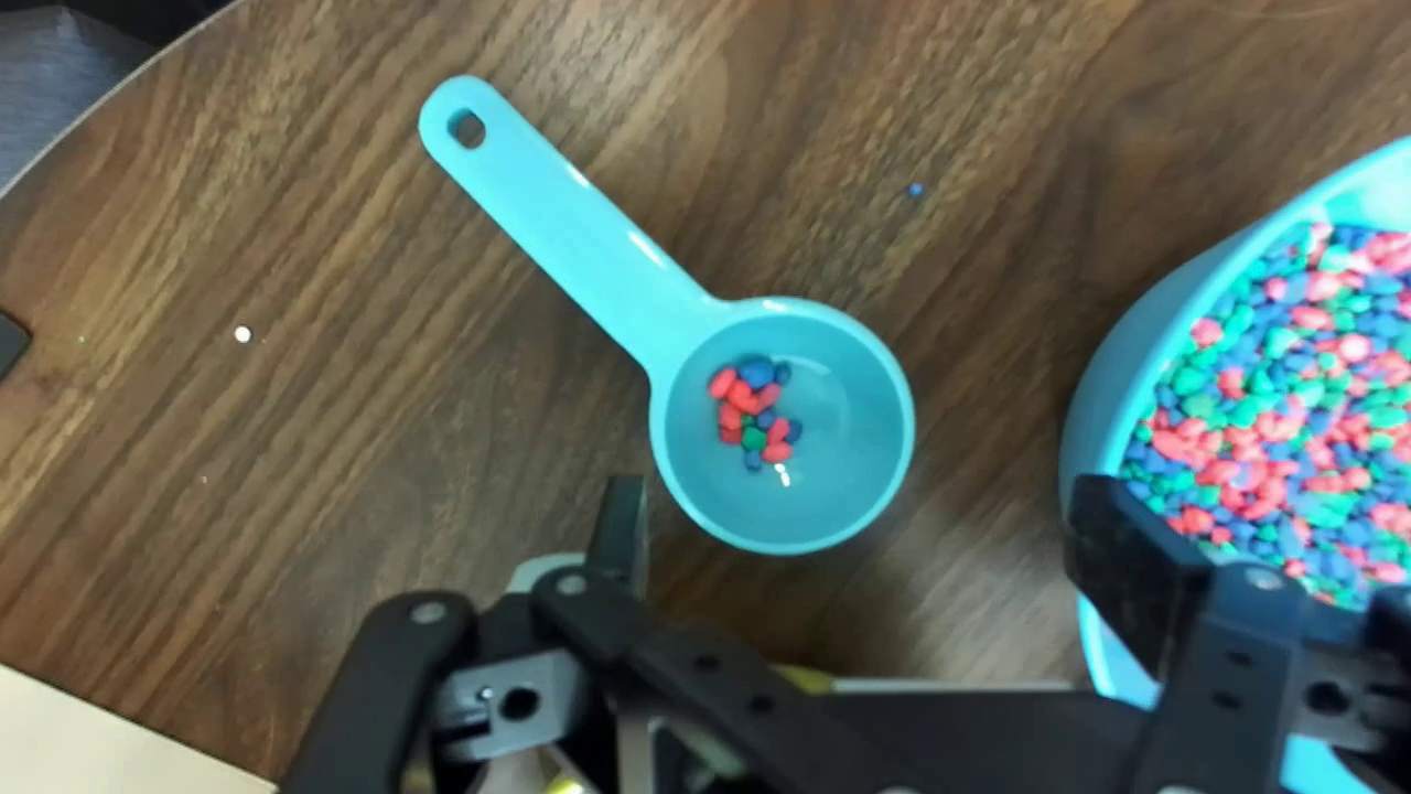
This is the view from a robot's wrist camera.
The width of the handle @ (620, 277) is 0.9 inches.
